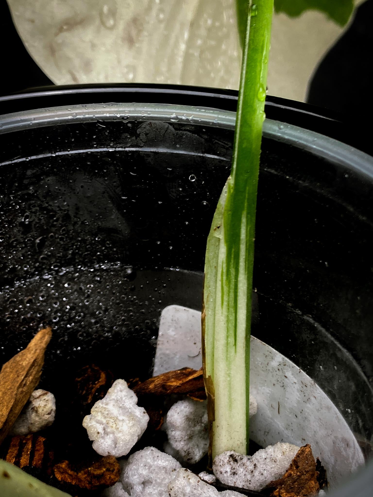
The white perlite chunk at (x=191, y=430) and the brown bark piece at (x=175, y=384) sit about 0.8 cm from each other.
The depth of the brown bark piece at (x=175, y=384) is 11.5 cm.
